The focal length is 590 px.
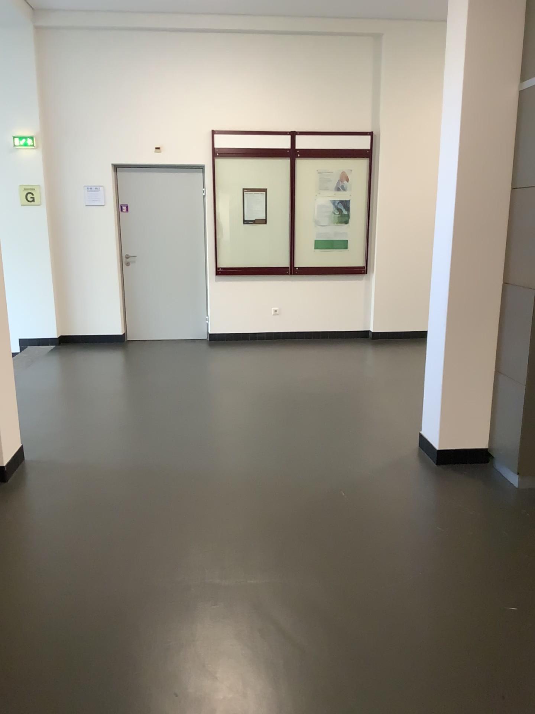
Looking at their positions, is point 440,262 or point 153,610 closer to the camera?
point 153,610

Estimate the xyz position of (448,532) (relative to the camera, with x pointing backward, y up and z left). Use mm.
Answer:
(-2783, -833, -844)

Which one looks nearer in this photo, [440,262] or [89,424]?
[440,262]

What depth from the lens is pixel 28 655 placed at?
2006 millimetres

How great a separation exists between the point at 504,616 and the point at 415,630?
1.19 feet

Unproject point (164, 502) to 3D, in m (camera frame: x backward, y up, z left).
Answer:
(-3.06, -0.76, 0.54)

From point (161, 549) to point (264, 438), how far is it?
4.73 ft

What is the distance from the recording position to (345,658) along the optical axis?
1.99m

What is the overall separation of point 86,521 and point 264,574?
37.9 inches

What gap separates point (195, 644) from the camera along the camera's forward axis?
2051 mm

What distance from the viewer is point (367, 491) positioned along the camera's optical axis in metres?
3.22

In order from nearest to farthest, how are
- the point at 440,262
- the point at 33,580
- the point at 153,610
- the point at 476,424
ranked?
the point at 153,610 < the point at 33,580 < the point at 440,262 < the point at 476,424

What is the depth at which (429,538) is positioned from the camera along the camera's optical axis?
8.98 ft

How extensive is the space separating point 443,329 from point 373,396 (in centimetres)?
154

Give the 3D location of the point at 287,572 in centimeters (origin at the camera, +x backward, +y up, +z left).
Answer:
(-248, -90, -8)

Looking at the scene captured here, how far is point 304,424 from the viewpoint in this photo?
4.22m

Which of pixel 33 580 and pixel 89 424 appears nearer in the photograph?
pixel 33 580

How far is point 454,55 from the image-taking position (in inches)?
121

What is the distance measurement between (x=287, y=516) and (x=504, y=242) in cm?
190

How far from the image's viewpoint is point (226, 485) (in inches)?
128

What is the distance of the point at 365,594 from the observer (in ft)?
7.64

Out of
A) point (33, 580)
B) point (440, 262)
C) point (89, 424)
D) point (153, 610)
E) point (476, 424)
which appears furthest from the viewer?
point (89, 424)

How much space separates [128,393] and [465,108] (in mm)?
3267
